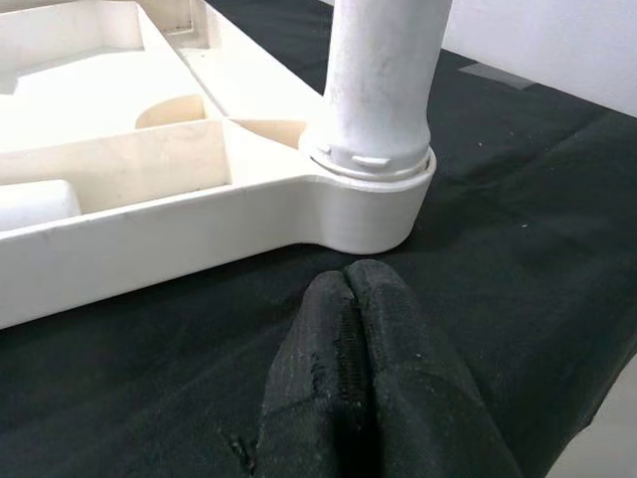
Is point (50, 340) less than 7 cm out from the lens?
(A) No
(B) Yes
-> A
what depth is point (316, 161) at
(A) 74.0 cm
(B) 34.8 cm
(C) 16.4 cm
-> C
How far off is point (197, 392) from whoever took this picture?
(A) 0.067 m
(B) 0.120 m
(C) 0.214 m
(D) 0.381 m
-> B
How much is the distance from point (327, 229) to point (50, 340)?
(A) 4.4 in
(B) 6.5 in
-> A
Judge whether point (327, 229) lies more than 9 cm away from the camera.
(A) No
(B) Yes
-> B
